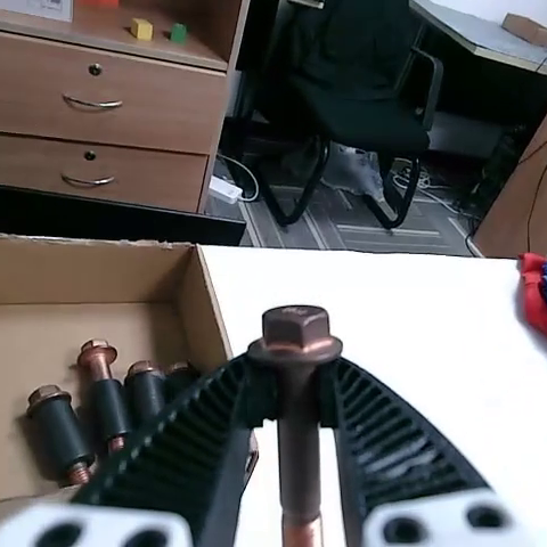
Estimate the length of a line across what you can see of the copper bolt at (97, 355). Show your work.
Physical size ≈ 2.2 cm
Edges: (92, 380), (101, 340)
Size in pixels = sqrt((101 - 92)^2 + (380 - 340)^2) = 41 px
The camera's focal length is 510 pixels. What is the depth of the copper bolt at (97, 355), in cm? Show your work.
Distance = focal length * physical size / size in pixels = 510 * 2.2 / 41 = 27.4 cm
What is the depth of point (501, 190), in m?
2.023
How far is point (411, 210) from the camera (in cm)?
212.9
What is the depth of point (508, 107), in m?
2.316
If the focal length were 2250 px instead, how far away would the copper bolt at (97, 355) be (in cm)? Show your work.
Distance = focal length * physical size / size in pixels = 2250 * 2.2 / 41 = 120.7 cm
